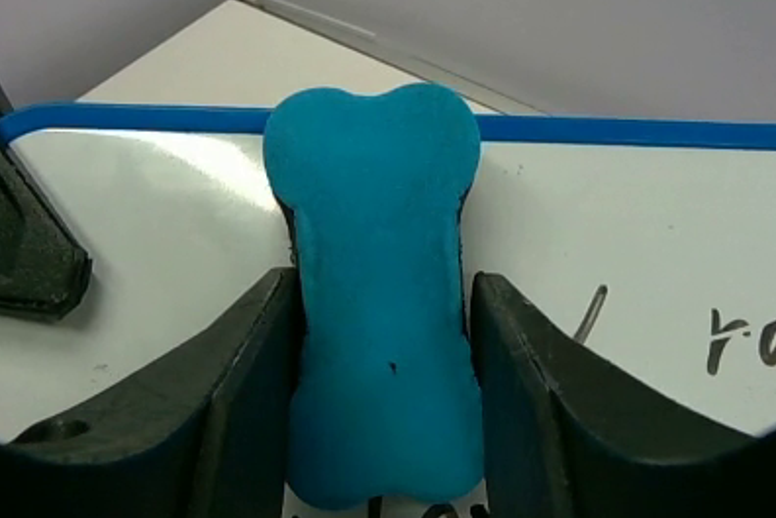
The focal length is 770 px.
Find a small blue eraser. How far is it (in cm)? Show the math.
Pixel: (373, 173)
Endpoints: (370, 96), (386, 492)
Span in pixels = √((386 − 370)² + (492 − 96)²) = 396 px
True span ≈ 6.6 cm
Depth = focal length × true span ÷ span in pixels = 770 × 6.6 ÷ 396 = 12.8 cm
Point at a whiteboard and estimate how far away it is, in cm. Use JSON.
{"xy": [769, 252], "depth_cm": 17.1}
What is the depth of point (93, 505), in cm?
4.9
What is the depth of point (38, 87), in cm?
77.2
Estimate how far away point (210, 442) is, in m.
0.076
